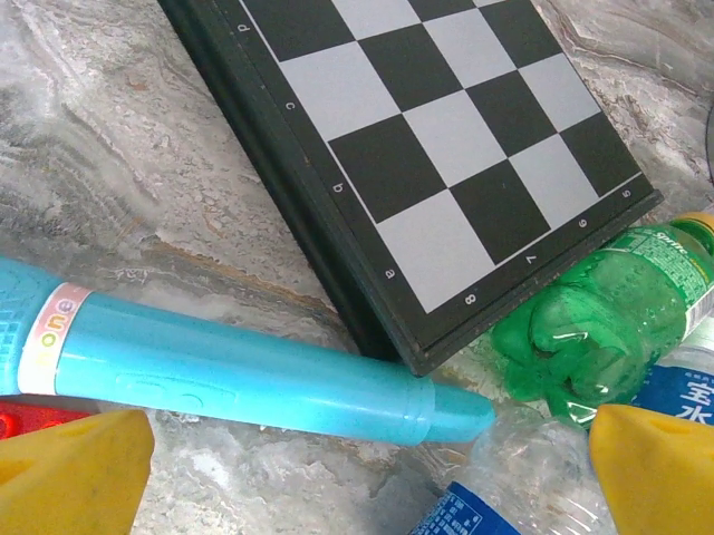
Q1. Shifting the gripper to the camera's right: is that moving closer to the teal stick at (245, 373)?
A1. no

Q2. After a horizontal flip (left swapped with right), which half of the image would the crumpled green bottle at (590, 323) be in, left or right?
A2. left

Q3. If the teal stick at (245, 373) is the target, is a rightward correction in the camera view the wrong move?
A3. yes

